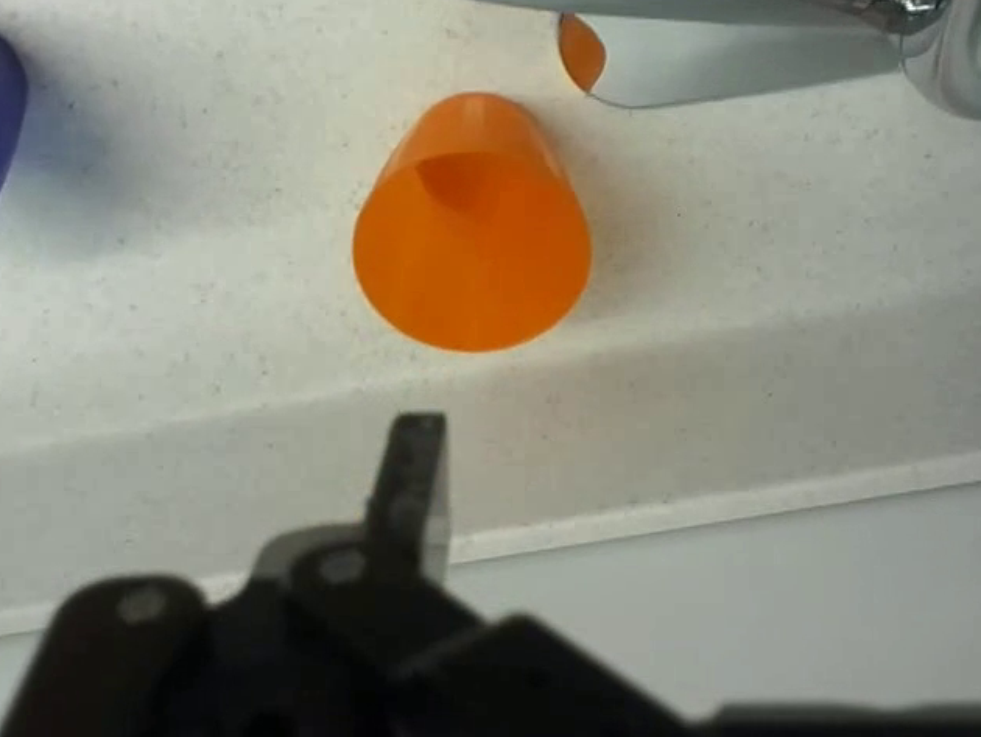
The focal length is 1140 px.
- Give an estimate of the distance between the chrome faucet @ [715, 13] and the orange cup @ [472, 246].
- 5.7 inches
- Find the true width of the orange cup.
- 3.1 inches
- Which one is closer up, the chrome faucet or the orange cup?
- the chrome faucet
